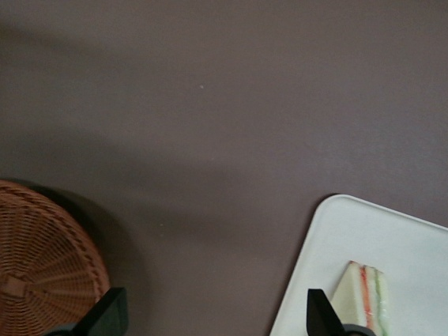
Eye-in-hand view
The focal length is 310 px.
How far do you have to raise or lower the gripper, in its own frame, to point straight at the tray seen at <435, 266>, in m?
down: 0.08 m
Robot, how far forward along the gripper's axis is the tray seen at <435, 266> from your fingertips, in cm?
~21 cm
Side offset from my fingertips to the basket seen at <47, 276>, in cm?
left: 24 cm
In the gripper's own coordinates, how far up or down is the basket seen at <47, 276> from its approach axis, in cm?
down: 9 cm
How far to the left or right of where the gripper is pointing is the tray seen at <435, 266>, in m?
right: 0.26 m
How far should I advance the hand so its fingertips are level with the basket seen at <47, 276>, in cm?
~23 cm
